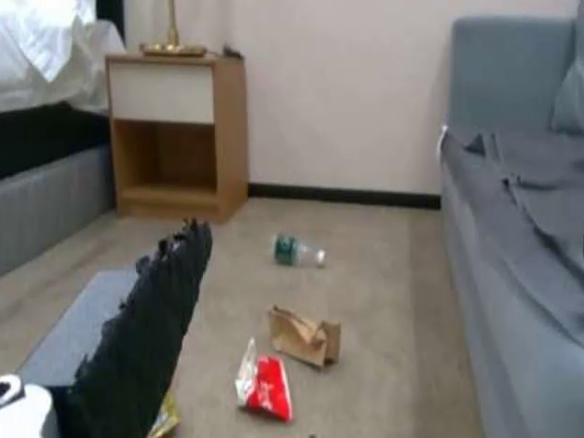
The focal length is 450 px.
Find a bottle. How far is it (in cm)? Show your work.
Pixel: (290, 251)
Opposite edges: (272, 247), (325, 256)
Apparent size = √((325 − 272)² + (256 − 247)²) = 54 px
Real size ≈ 16.1 cm
Depth = focal length × real size / apparent size = 450 × 16.1 / 54 = 134.2 cm
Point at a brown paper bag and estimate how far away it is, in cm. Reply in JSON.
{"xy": [311, 342], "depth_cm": 94.0}
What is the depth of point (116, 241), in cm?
148.9
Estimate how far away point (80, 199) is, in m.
1.547
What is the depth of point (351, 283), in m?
1.317
